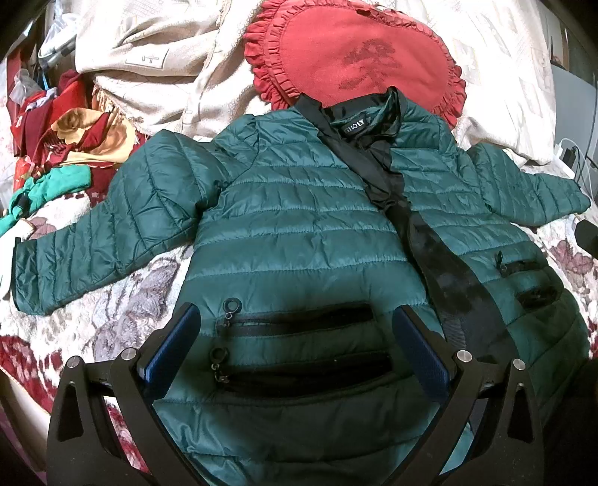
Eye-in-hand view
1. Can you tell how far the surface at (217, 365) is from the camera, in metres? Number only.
0.127
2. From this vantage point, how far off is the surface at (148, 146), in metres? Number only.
0.240
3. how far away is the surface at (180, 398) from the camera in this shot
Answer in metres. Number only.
0.108
